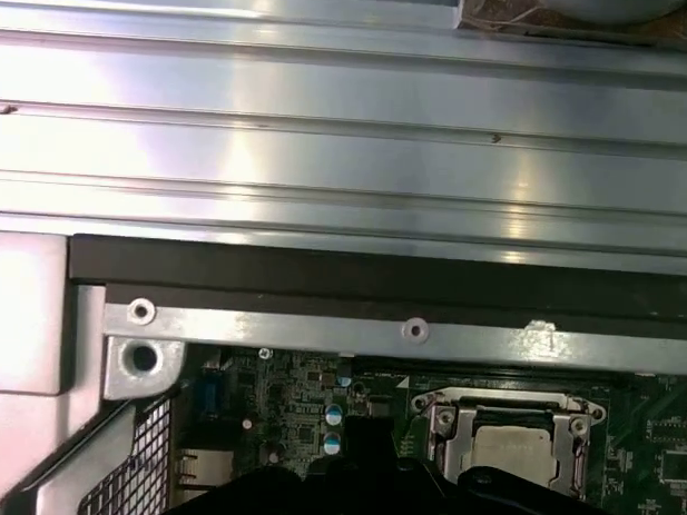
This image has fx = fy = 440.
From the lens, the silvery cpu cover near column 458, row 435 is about 0.224 meters away.
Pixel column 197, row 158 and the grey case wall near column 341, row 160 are 0.082 meters apart.
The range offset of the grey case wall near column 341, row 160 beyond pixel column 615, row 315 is 0.174 meters.
